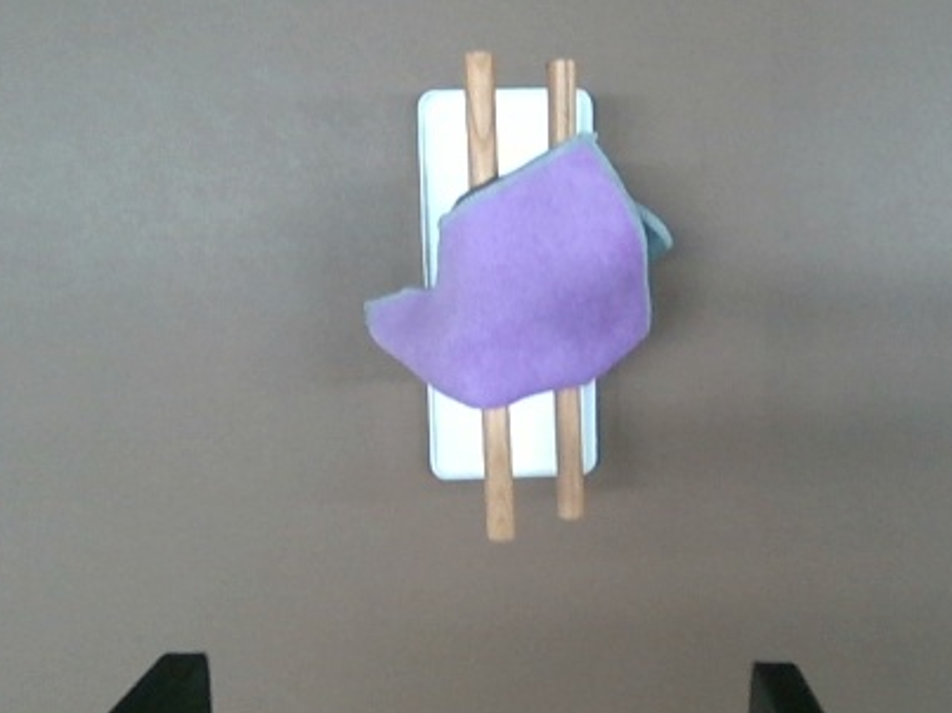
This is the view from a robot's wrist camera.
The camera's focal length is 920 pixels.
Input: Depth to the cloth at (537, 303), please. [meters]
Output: 0.440 meters
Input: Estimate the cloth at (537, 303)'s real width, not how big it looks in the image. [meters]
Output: 0.137 meters
